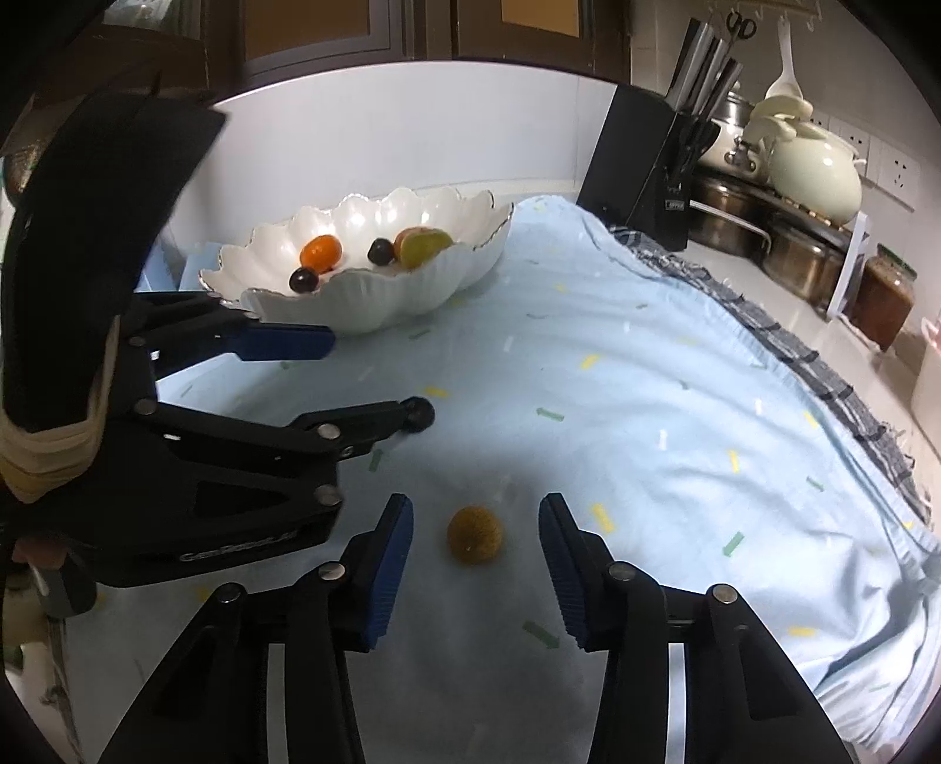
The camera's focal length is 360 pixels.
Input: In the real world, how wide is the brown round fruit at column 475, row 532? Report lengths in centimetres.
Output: 2.1 centimetres
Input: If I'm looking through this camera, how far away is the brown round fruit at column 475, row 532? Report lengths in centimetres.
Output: 13.2 centimetres
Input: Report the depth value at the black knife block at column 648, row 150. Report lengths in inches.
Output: 12.6 inches
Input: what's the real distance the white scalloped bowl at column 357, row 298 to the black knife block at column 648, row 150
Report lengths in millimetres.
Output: 388 millimetres
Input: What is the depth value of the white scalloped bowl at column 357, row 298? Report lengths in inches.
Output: 7.8 inches
